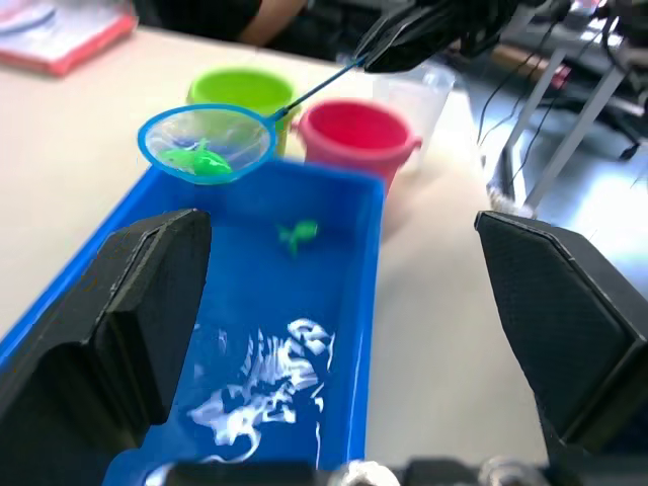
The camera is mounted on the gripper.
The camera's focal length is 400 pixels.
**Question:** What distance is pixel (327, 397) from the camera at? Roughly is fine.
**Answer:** 10 in.

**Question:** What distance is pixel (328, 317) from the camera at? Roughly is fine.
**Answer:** 12 in.

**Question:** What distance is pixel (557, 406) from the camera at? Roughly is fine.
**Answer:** 3 in.

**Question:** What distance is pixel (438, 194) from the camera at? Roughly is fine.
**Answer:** 19 in.

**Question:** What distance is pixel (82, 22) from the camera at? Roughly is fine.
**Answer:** 27 in.

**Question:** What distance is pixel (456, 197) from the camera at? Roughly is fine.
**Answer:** 19 in.

